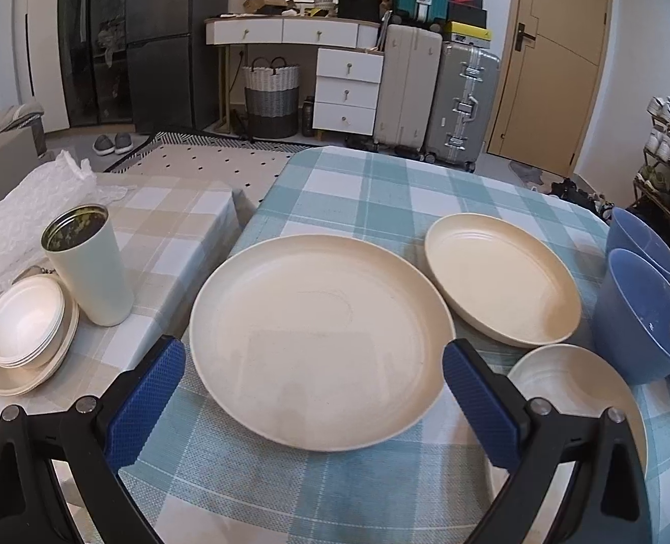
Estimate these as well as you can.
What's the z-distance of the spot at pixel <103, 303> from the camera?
272 mm

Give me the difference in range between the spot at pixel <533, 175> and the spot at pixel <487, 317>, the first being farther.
1620 mm

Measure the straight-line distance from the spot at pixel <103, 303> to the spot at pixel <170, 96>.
1781 mm

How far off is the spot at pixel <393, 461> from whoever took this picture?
173 mm

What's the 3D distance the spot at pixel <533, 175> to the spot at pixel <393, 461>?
2381 mm

